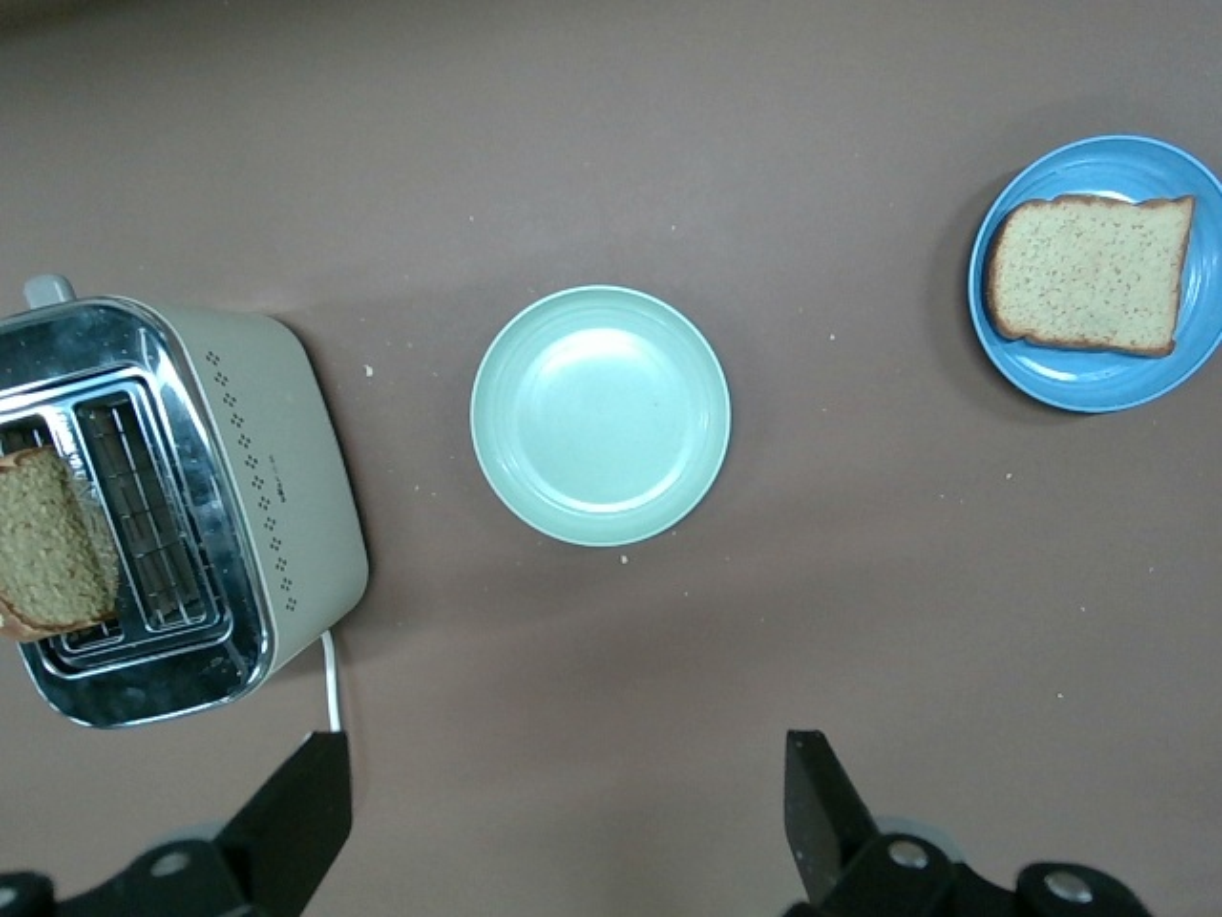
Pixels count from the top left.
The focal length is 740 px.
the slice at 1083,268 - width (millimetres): 138
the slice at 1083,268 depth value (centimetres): 53.7
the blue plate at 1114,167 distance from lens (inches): 21.2
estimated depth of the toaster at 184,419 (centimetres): 41.4
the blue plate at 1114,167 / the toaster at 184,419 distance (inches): 25.6
